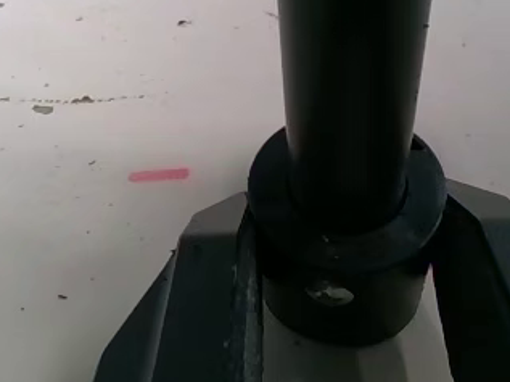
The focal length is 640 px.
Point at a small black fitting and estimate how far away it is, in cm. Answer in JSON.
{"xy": [348, 290], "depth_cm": 8.1}
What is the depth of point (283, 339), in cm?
10.0
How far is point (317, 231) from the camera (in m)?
0.082
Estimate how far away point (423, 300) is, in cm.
10.3
